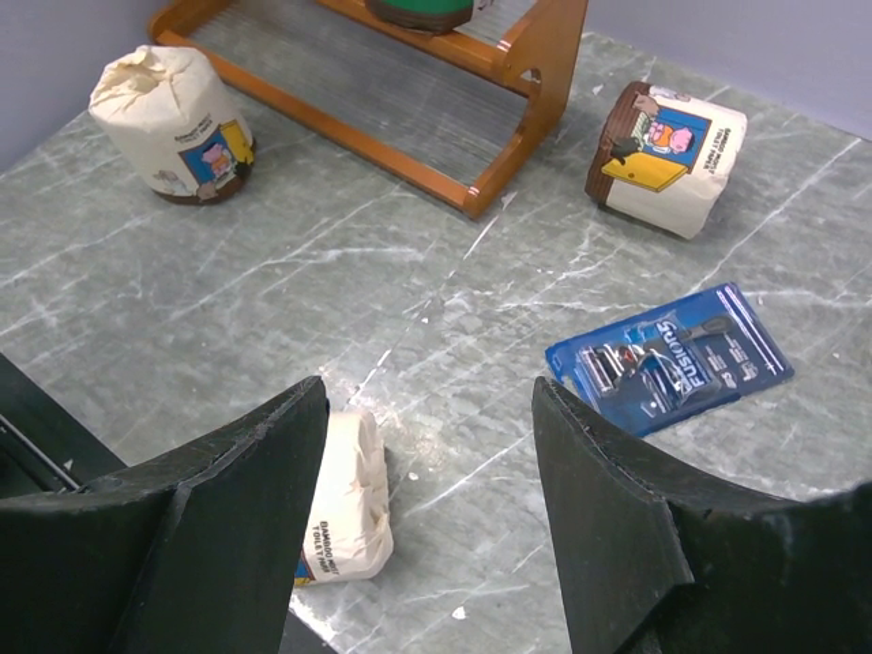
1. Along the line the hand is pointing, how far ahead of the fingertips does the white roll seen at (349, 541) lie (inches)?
1.0 inches.
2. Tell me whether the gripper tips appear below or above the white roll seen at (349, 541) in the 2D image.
Above.
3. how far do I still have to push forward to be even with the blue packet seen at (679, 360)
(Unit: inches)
7.2 inches.
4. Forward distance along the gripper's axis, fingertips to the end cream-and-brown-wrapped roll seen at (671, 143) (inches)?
13.0 inches.
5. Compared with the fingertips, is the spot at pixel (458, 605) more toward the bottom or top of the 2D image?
Bottom.
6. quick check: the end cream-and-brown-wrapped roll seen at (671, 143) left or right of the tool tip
Right.
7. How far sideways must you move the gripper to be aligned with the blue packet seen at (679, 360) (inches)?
Right 7.8 inches.
